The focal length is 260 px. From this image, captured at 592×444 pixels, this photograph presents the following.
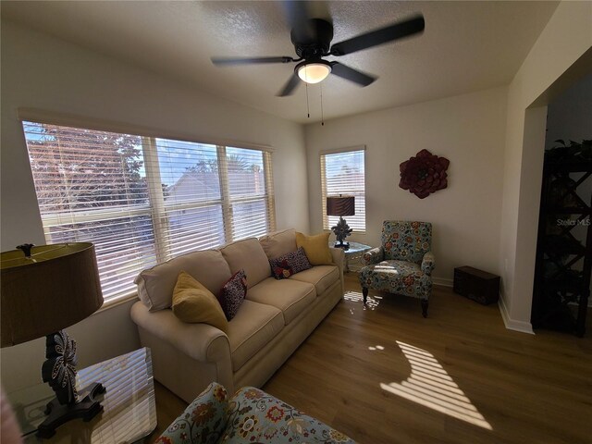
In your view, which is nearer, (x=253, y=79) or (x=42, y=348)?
(x=42, y=348)

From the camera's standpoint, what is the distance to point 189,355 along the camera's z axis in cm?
165

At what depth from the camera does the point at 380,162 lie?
3.81m

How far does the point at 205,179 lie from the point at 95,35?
1414 mm

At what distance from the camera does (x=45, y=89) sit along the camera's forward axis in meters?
1.72

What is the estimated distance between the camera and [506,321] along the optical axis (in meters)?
2.59

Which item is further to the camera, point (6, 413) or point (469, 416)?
point (469, 416)

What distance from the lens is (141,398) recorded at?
1.44 meters

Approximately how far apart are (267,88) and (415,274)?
249 cm

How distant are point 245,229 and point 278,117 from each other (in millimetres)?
1711

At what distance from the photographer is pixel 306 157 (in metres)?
4.46

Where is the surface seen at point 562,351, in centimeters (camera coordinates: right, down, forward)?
(221, 107, 219)

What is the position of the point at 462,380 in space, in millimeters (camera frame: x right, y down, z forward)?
(1236, 1181, 1968)

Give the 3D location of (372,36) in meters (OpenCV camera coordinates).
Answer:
(0.44, -1.07, 1.53)

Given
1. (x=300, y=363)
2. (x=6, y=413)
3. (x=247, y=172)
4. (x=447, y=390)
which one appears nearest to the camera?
(x=6, y=413)

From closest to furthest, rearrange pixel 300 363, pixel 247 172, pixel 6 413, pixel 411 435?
pixel 6 413
pixel 411 435
pixel 300 363
pixel 247 172

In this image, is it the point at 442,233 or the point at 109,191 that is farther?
the point at 442,233

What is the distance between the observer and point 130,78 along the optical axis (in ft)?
7.05

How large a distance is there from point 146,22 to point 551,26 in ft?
8.51

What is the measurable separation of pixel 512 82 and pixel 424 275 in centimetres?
221

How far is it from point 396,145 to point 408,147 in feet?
0.53

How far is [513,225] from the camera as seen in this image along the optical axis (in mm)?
2529

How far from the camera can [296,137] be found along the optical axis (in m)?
4.22
